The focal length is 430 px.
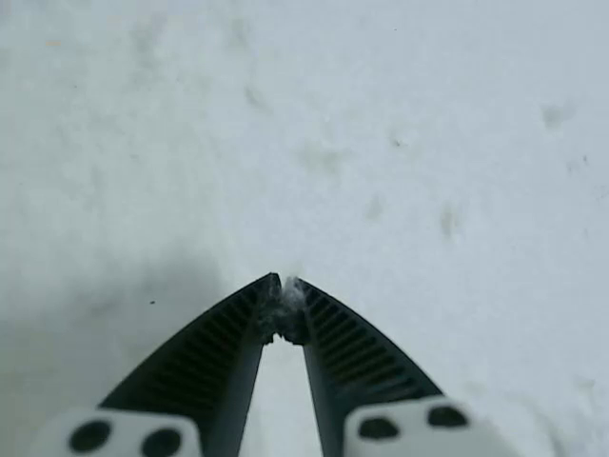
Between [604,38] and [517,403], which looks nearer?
[517,403]

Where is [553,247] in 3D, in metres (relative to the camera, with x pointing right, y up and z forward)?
(0.104, -0.010, 0.178)

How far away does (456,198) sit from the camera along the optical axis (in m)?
0.17

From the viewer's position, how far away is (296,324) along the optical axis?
11.2 cm

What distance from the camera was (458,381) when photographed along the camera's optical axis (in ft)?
0.50

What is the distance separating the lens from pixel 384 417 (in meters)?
0.08

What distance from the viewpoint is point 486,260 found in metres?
0.17

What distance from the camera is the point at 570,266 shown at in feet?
0.59

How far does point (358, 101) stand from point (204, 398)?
0.378 ft

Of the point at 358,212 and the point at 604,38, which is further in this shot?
the point at 604,38

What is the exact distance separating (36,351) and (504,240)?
162 mm

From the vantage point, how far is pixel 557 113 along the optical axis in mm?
191

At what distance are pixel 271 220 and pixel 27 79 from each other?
0.08m

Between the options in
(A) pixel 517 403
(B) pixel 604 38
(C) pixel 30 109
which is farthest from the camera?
(B) pixel 604 38

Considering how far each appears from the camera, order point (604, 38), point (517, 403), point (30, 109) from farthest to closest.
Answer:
1. point (604, 38)
2. point (517, 403)
3. point (30, 109)

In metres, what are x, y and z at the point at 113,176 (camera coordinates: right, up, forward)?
(-0.054, 0.013, 0.127)

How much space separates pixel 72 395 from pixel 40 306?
0.03 m

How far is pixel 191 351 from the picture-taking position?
0.10m

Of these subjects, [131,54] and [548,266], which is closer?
[131,54]

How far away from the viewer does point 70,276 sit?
0.12 m

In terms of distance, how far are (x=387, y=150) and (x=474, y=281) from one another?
5.9cm

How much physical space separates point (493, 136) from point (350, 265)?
0.09 meters

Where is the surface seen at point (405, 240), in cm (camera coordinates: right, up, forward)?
(3.9, -0.7, 15.6)
